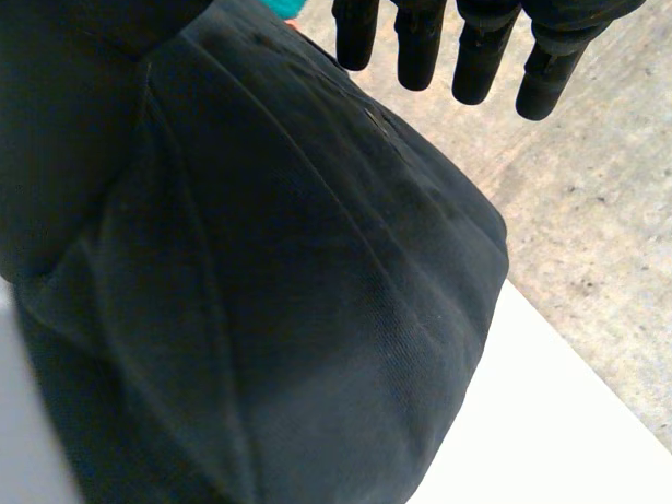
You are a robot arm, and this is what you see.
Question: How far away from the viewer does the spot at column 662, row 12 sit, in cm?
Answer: Close to 55.6 centimeters.

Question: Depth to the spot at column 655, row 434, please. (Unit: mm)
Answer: About 551 millimeters.

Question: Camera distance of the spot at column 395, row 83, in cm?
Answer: Around 74.3 centimeters.

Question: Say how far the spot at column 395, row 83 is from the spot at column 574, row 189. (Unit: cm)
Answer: roughly 34.0 centimeters

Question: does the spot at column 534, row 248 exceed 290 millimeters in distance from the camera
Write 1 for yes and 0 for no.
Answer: 1

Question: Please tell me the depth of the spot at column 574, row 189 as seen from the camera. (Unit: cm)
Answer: The spot at column 574, row 189 sits about 60.4 centimeters away.

